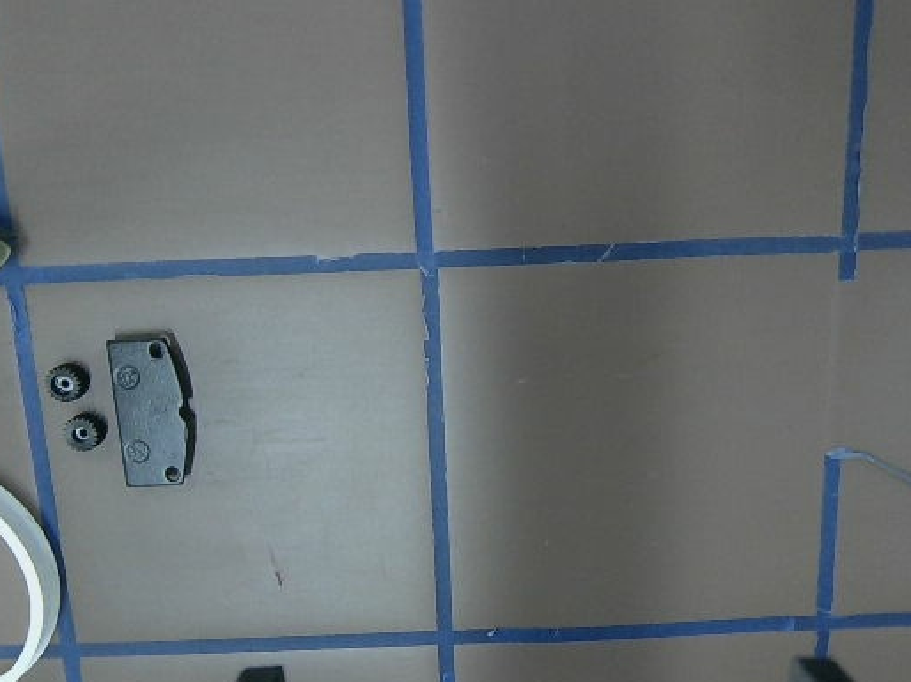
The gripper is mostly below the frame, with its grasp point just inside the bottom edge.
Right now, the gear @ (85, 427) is 15.8 in from the gripper tips.
